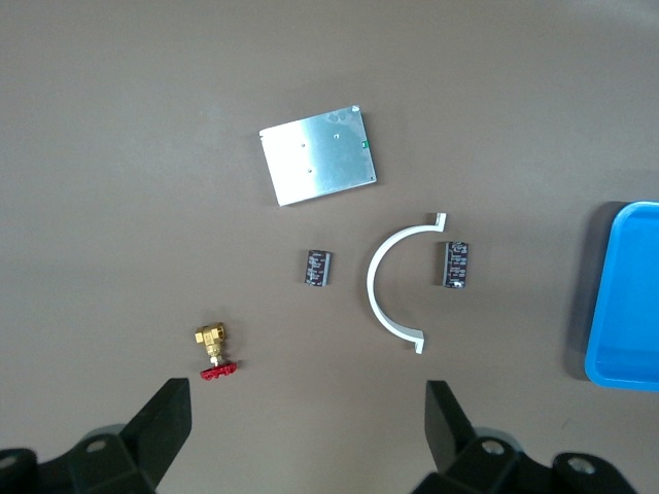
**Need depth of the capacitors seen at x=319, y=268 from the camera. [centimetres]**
About 54.2 cm.

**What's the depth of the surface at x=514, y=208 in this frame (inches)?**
About 21.8 in.

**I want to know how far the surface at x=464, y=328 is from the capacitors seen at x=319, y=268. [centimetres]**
About 23.3 cm.

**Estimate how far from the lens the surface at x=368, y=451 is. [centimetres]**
About 61.6 cm.

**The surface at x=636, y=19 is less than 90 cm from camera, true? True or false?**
True.

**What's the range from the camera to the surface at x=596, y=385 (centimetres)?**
About 59.2 cm.

